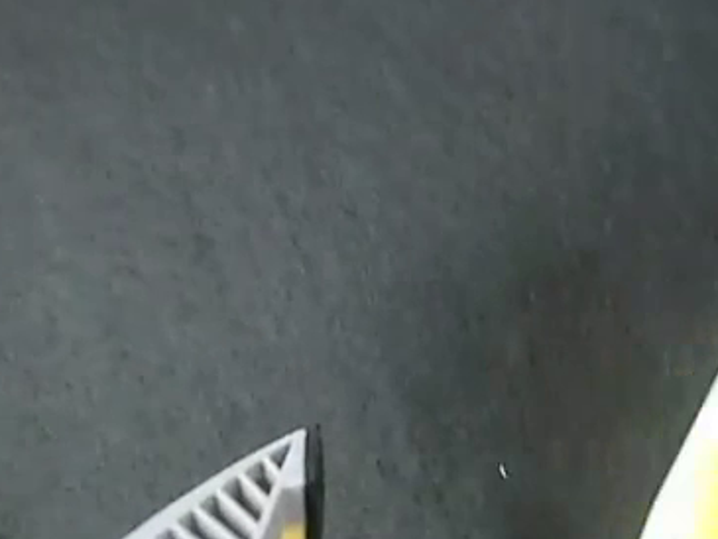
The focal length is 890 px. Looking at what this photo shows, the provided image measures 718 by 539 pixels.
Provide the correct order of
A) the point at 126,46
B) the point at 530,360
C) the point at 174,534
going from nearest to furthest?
1. the point at 174,534
2. the point at 530,360
3. the point at 126,46

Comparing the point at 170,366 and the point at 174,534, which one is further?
the point at 170,366

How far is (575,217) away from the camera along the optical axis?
151mm

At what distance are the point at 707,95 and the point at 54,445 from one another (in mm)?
129

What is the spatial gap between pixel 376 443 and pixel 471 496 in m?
0.02

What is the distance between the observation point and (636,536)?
14.1cm

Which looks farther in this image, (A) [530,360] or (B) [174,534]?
(A) [530,360]

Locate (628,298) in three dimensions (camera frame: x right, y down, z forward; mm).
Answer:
(45, 5, 148)

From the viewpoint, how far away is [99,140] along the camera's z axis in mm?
169

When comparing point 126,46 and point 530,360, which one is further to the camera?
point 126,46

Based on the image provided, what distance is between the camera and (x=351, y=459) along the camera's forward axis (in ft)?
0.50

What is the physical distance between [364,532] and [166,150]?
0.08 meters

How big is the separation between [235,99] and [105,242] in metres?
0.04

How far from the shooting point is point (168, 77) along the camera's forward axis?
16.8cm

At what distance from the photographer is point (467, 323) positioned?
15.1cm

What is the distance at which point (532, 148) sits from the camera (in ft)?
0.51

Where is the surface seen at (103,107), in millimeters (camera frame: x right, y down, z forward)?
(-48, -30, 170)

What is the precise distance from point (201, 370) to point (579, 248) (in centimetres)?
6.9

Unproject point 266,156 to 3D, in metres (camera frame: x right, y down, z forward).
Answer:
(-0.017, -0.020, 0.161)

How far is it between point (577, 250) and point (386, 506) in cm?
5.4

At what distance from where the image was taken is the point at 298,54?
0.16 metres

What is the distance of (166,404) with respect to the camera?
6.25 inches

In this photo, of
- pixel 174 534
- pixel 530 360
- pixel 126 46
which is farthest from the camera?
pixel 126 46
